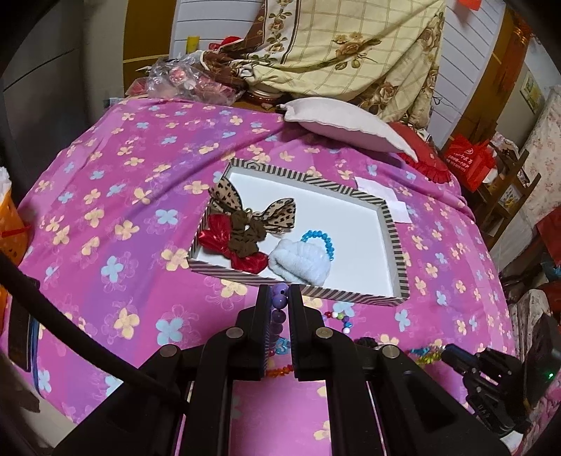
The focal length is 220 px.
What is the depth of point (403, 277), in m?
0.313
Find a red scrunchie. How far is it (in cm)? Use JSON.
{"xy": [215, 238], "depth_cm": 28.8}
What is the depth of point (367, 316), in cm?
29.5
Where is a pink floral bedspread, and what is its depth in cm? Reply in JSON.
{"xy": [115, 209], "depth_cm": 28.6}
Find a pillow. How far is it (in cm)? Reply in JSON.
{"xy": [336, 119], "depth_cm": 49.0}
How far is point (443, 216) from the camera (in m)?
0.547
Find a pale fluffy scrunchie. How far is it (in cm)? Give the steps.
Location: (298, 262)
Edge pixels: (268, 257), (330, 267)
Size in the image = √((330 − 268)² + (267 − 257)²) = 63 px
True size ≈ 8.4 cm
Depth = focal length × true size / size in the image = 220 × 8.4 / 63 = 29.3 cm
